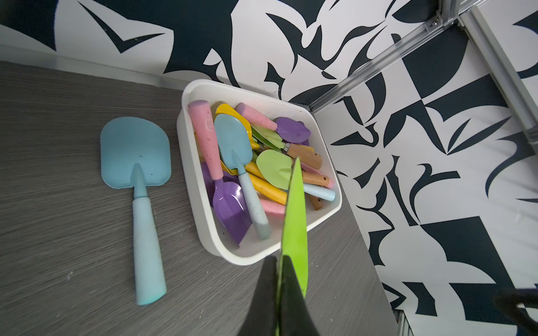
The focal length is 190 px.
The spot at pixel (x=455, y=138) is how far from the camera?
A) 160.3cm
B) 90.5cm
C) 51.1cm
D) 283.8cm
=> C)
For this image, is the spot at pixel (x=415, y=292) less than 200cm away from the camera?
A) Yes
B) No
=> A)
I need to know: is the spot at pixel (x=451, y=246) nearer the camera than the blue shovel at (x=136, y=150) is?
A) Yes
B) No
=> B)
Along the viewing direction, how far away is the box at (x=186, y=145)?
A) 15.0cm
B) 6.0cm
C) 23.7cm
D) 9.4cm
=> C)
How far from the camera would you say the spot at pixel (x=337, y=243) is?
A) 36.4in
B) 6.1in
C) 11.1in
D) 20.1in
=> D)
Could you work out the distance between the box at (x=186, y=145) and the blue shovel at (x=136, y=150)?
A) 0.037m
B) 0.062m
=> B)
